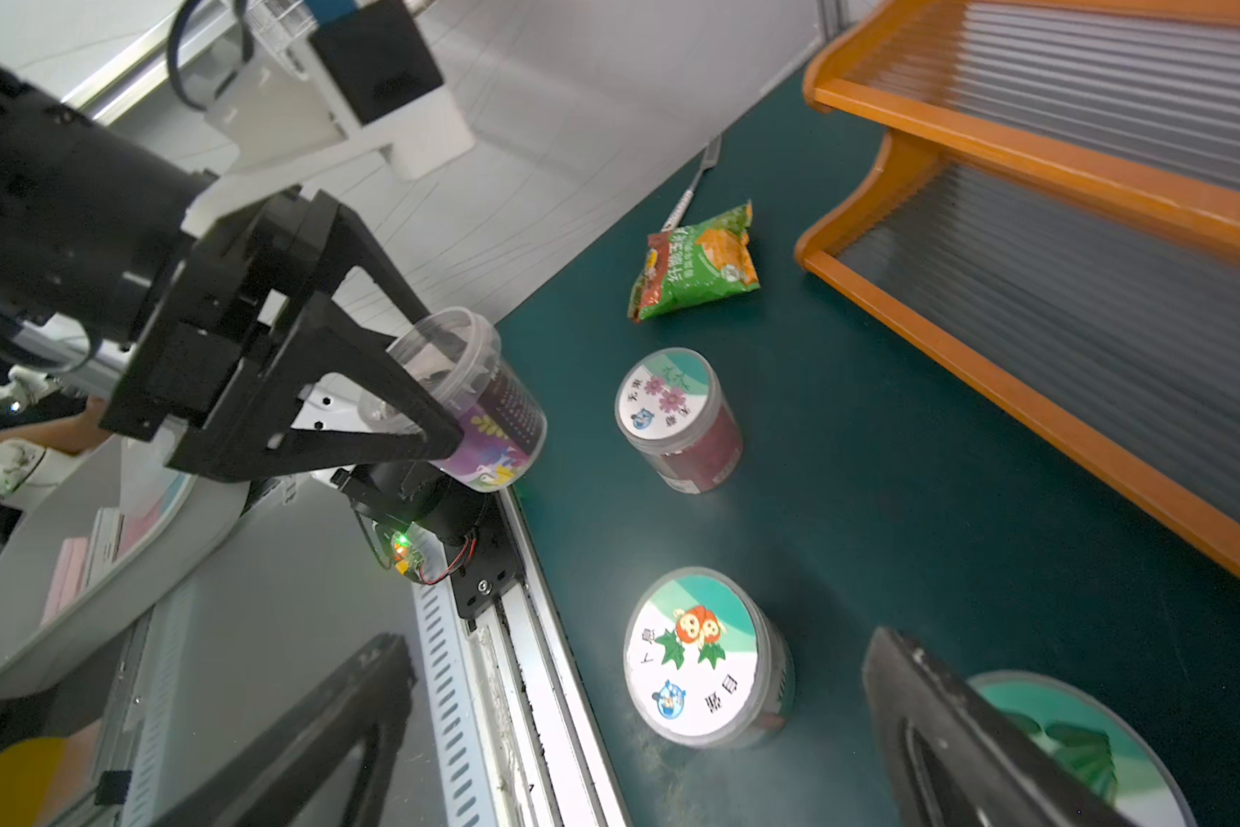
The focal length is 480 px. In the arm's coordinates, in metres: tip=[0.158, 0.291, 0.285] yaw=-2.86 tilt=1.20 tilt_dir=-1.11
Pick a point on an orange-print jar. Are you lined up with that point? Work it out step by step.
Orange-print jar: pixel (703, 658)
Spot straight below the gripper: (820, 774)
Error right in the image ≈ -0.040 m
Error up in the image ≈ 0.044 m
Image right, in the arm's axes = (cos(yaw), sin(yaw)) = (cos(-2.86), sin(-2.86)) = (-0.961, -0.278)
Image up, in the arm's axes = (-sin(yaw), cos(yaw)) = (0.278, -0.961)
Move = error right × image right + error up × image up = -0.040 × (-0.961, -0.278) + 0.044 × (0.278, -0.961) = (0.051, -0.031) m
Target = tip + move = (0.158, 0.291) + (0.051, -0.031) = (0.209, 0.260) m
Length of the move = √(0.051² + (-0.031)²) = 0.060 m
Lined up (within 0.02 m)? 0.060 ≥ 0.02, so no
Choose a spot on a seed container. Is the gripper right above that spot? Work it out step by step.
Seed container: pixel (482, 412)
Spot straight below the gripper: (820, 774)
Error right in the image ≈ -0.088 m
Error up in the image ≈ 0.107 m
Image right, in the arm's axes = (cos(yaw), sin(yaw)) = (cos(-2.86), sin(-2.86)) = (-0.961, -0.278)
Image up, in the arm's axes = (-sin(yaw), cos(yaw)) = (0.278, -0.961)
Move = error right × image right + error up × image up = -0.088 × (-0.961, -0.278) + 0.107 × (0.278, -0.961) = (0.114, -0.078) m
Target = tip + move = (0.158, 0.291) + (0.114, -0.078) = (0.272, 0.213) m
Length of the move = √(0.114² + (-0.078)²) = 0.138 m
Lined up (within 0.02 m)? 0.138 ≥ 0.02, so no
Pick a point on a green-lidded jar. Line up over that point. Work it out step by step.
Green-lidded jar: pixel (1068, 740)
Spot straight below the gripper: (820, 774)
Error right in the image ≈ 0.108 m
Error up in the image ≈ 0.003 m
Image right, in the arm's axes = (cos(yaw), sin(yaw)) = (cos(-2.86), sin(-2.86)) = (-0.961, -0.278)
Image up, in the arm's axes = (-sin(yaw), cos(yaw)) = (0.278, -0.961)
Move = error right × image right + error up × image up = 0.108 × (-0.961, -0.278) + 0.003 × (0.278, -0.961) = (-0.103, -0.033) m
Target = tip + move = (0.158, 0.291) + (-0.103, -0.033) = (0.055, 0.258) m
Length of the move = √((-0.103)² + (-0.033)²) = 0.108 m
Lined up already (within 0.02 m)? 0.108 ≥ 0.02, so no
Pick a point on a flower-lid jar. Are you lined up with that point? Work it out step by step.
Flower-lid jar: pixel (674, 419)
Spot straight below the gripper: (820, 774)
Error right in the image ≈ -0.049 m
Error up in the image ≈ 0.195 m
Image right, in the arm's axes = (cos(yaw), sin(yaw)) = (cos(-2.86), sin(-2.86)) = (-0.961, -0.278)
Image up, in the arm's axes = (-sin(yaw), cos(yaw)) = (0.278, -0.961)
Move = error right × image right + error up × image up = -0.049 × (-0.961, -0.278) + 0.195 × (0.278, -0.961) = (0.101, -0.174) m
Target = tip + move = (0.158, 0.291) + (0.101, -0.174) = (0.259, 0.117) m
Length of the move = √(0.101² + (-0.174)²) = 0.201 m
Lined up (within 0.02 m)? 0.201 ≥ 0.02, so no
